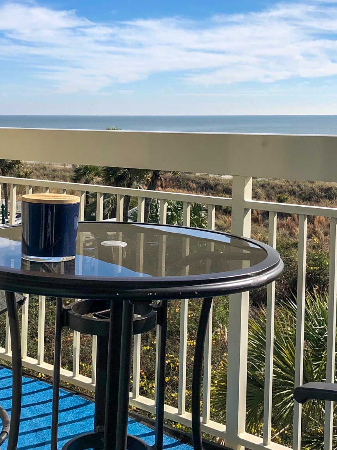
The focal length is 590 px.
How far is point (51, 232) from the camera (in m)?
1.486
